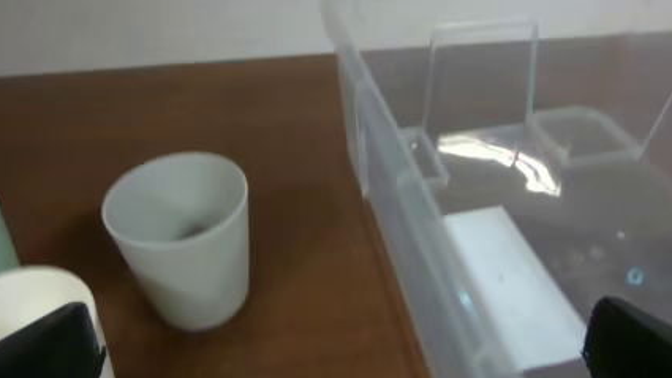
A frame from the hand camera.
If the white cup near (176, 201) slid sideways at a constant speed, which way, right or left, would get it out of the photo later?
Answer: right
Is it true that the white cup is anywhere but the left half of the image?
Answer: no
